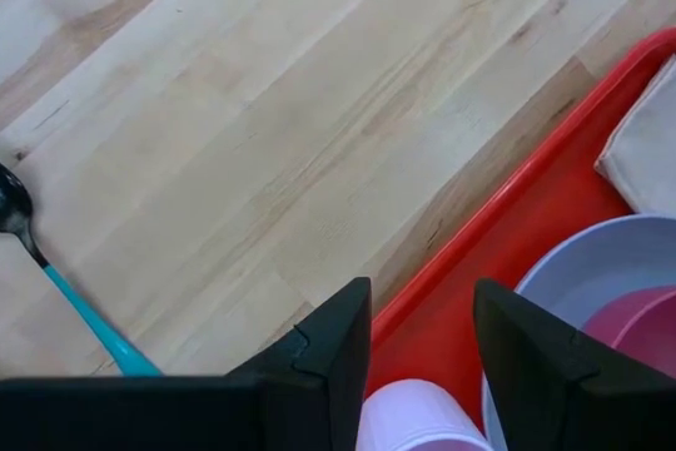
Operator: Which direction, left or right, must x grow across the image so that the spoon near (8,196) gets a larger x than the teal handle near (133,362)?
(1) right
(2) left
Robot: 2
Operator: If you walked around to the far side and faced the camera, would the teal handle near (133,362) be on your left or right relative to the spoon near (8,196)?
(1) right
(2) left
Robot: 2
